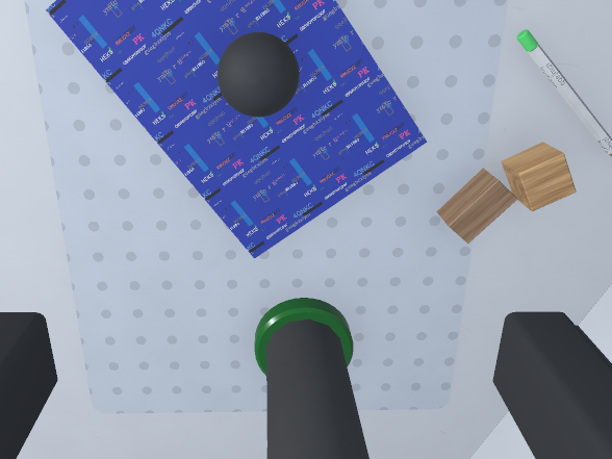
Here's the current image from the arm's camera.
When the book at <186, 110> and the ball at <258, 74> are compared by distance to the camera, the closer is the ball.
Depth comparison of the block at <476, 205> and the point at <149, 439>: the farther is the point at <149, 439>.
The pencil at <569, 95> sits forty-four centimetres from the camera.
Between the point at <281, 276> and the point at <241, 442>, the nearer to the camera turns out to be the point at <281, 276>.
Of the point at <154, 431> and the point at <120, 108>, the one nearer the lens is the point at <120, 108>.
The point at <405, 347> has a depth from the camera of fifty-four centimetres.
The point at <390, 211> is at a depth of forty-eight centimetres.
